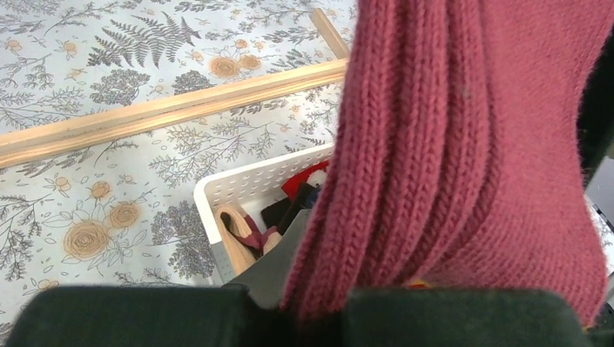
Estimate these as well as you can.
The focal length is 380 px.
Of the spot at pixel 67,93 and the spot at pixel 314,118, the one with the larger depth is the spot at pixel 314,118.
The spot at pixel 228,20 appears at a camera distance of 586 millimeters.
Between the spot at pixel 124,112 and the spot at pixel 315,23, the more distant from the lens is the spot at pixel 315,23.
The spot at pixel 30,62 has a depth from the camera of 458 millimeters.
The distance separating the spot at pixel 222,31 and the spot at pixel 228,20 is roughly 28 millimeters.
